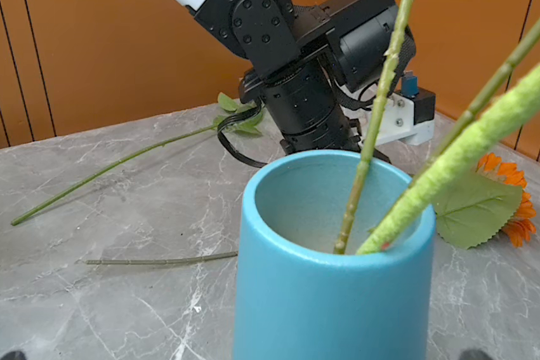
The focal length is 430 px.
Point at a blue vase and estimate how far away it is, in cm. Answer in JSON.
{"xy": [330, 315], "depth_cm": 13.9}
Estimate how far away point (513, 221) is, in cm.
46.3
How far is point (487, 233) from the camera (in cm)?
43.5
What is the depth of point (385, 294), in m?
0.138
